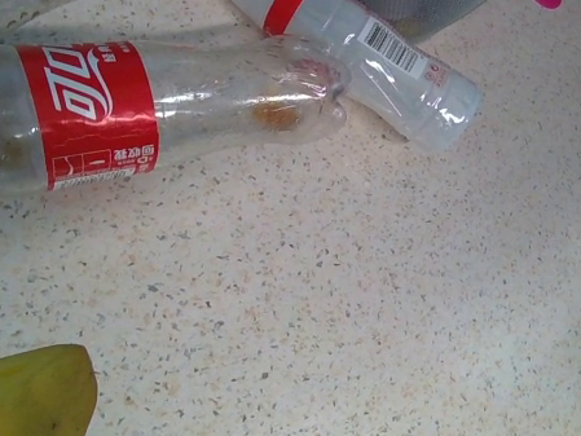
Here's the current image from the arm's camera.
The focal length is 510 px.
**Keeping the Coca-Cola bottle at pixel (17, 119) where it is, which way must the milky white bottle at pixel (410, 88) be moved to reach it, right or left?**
left

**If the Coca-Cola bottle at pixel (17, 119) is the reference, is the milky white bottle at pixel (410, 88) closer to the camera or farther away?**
farther

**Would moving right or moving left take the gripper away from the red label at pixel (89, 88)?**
right

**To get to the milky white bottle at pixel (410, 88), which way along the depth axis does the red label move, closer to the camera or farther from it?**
farther

